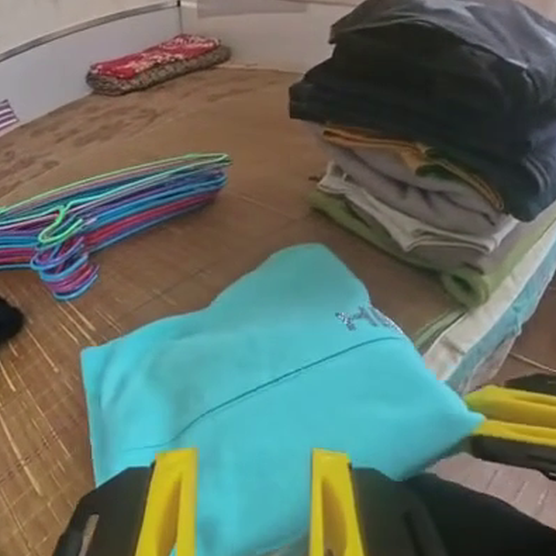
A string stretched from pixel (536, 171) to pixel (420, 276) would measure 21 cm.
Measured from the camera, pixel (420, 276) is 51 cm away.
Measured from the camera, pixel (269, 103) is 120 cm away.
